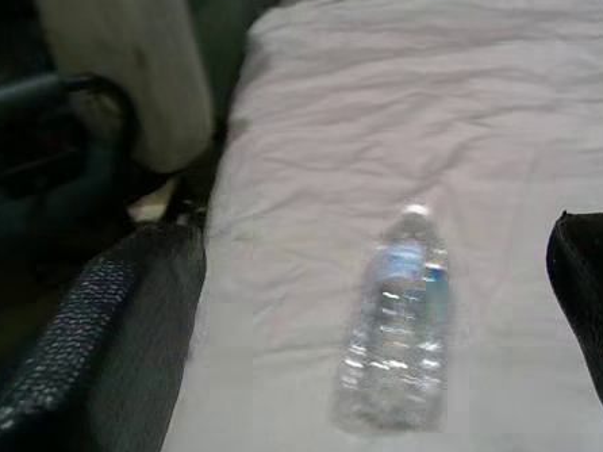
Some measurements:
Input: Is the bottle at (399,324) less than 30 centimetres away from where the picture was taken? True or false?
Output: False
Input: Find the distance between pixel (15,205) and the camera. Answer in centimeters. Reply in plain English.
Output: Approximately 83.6 centimetres.
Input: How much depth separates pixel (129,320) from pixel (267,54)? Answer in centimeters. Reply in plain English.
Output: That's about 82.0 centimetres.
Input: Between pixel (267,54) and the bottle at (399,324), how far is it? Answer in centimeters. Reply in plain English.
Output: That's roughly 58.9 centimetres.
